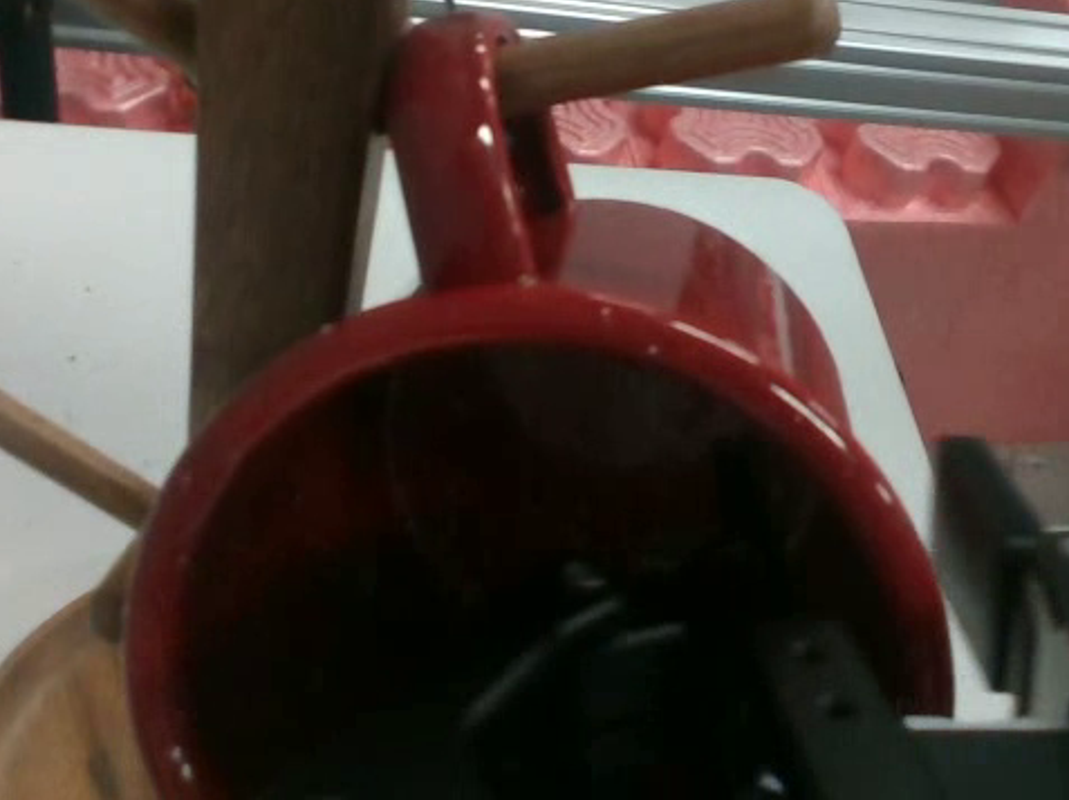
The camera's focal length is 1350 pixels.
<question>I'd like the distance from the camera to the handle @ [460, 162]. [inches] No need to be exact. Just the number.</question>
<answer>6</answer>
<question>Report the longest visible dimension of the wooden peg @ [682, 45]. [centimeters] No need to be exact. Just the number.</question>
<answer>4</answer>
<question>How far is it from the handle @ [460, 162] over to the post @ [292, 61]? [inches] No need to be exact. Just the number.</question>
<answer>1</answer>
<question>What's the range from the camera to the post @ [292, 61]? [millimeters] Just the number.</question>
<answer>166</answer>
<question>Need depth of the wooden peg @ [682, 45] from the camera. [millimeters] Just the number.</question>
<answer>173</answer>
